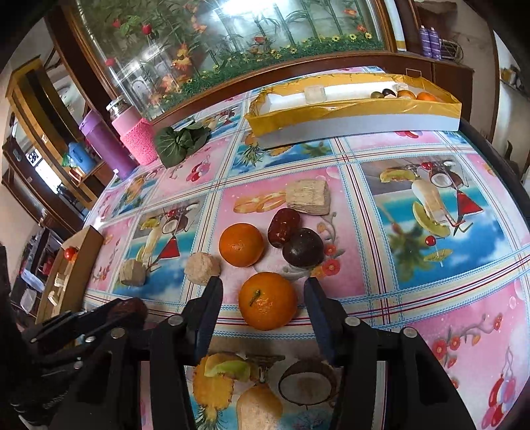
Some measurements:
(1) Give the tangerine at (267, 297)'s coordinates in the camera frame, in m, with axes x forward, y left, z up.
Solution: [0.106, -0.003, -0.038]
